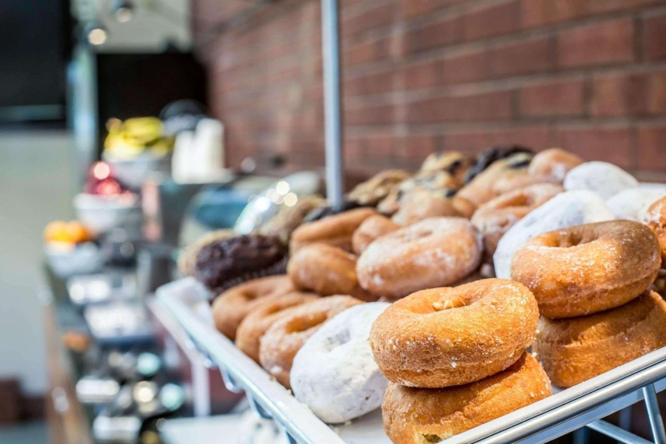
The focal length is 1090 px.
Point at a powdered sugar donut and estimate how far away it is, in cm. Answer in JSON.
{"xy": [420, 257], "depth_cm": 70.9}
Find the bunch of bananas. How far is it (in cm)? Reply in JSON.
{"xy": [137, 139], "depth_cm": 281.6}
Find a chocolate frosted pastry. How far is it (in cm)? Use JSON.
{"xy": [239, 260], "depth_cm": 86.8}
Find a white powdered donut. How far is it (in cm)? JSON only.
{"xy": [340, 367], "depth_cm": 65.4}
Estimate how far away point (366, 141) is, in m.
1.81
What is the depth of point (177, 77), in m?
3.13
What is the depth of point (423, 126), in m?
1.57
